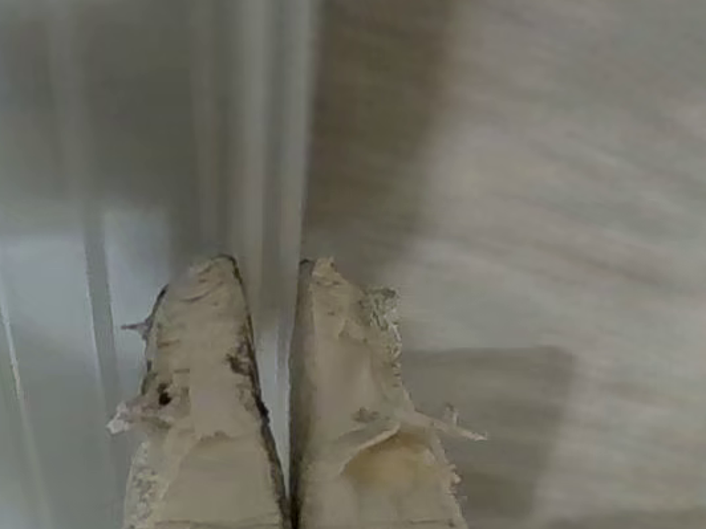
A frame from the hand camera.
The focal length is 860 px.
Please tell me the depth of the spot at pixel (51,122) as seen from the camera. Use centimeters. About 11.1 cm.
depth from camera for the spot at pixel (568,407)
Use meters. About 0.166 m.
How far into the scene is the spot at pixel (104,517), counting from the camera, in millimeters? About 150 mm.
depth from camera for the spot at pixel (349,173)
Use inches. About 5.1 in.
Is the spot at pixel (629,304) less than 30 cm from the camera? Yes.
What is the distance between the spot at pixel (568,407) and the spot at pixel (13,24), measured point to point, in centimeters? About 11.7 cm.
